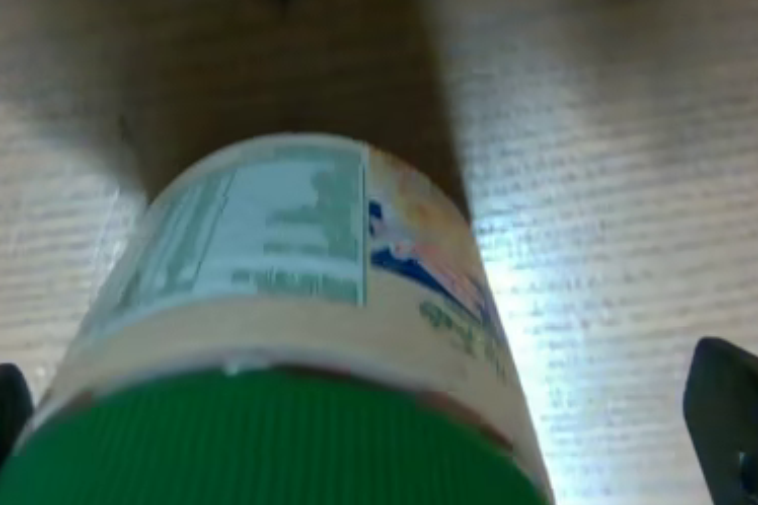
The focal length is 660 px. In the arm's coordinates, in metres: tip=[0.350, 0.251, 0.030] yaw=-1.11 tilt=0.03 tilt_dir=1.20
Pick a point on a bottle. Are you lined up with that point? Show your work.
Bottle: at (292, 317)
Going straight down, the gripper lands at: (349, 264)
Offset right in the image ≈ -0.005 m
Offset up in the image ≈ 0.027 m, ignoring height (the point only appears below the landing spot because of the viewpoint)
Image right, in the arm's axes = (cos(yaw), sin(yaw)) = (cos(-1.11), sin(-1.11)) = (0.445, -0.896)
Image up, in the arm's axes = (-sin(yaw), cos(yaw)) = (0.896, 0.445)
Move = offset right * image right + offset up * image up = -0.005 * (0.445, -0.896) + 0.027 * (0.896, 0.445) = (0.022, 0.016) m
New position = tip + move = (0.350, 0.251) + (0.022, 0.016) = (0.372, 0.267) m
Distance to move = sqrt(0.022^2 + 0.016^2) = 0.027 m
Lined up (within 0.02 m)? 0.027 >= 0.02, so no
